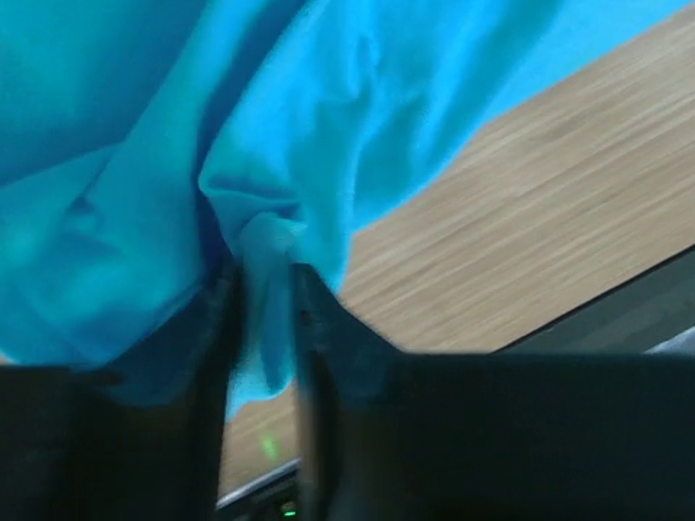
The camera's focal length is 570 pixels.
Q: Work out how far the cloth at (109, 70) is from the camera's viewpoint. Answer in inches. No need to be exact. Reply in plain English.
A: Depth: 5 in.
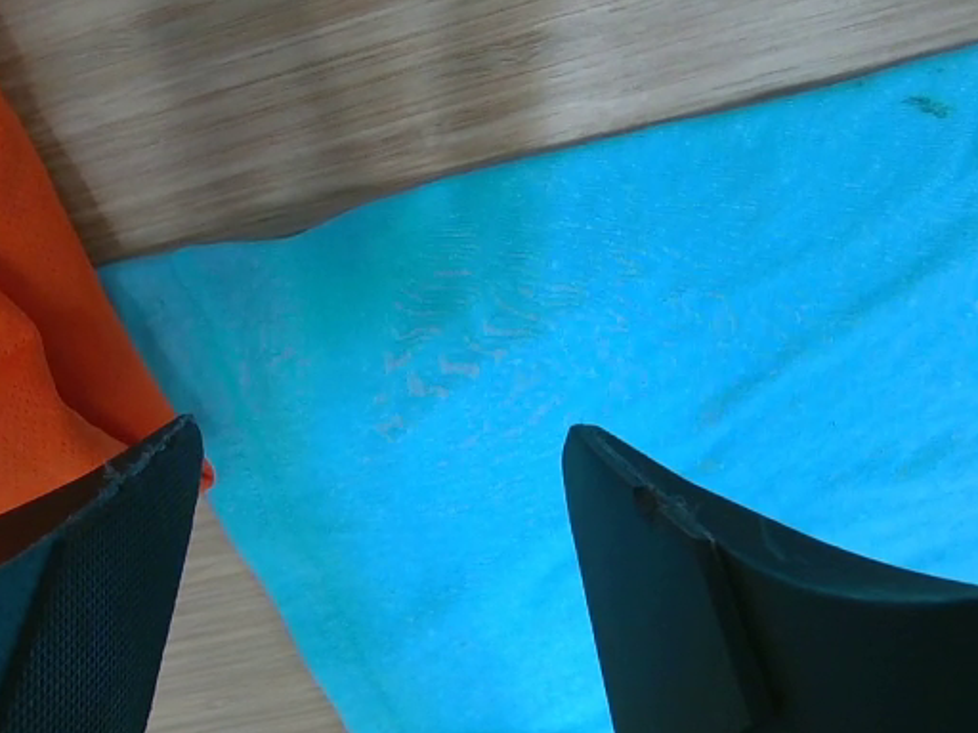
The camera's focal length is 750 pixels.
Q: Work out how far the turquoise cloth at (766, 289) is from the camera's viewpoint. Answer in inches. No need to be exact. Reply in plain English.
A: Depth: 7 in.
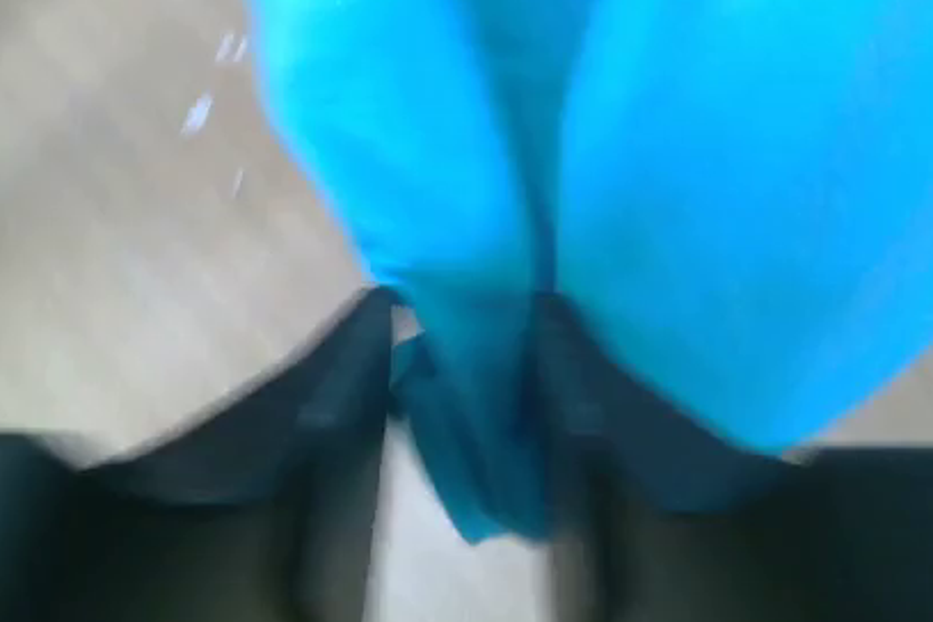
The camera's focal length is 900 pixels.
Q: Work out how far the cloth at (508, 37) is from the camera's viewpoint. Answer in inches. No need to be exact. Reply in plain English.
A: Depth: 6 in.
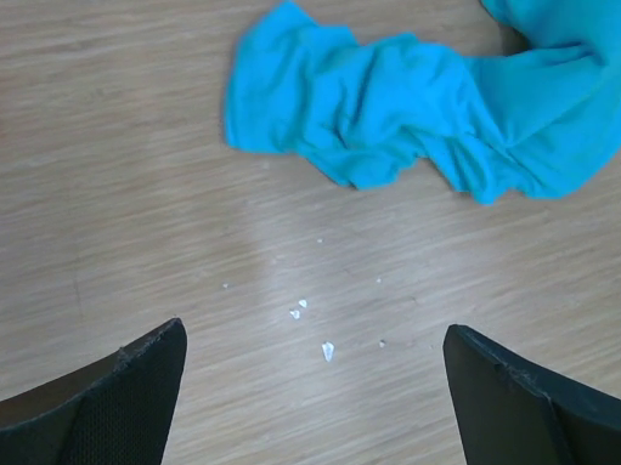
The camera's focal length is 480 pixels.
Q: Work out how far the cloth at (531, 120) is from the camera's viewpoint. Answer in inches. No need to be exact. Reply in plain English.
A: Depth: 14 in.
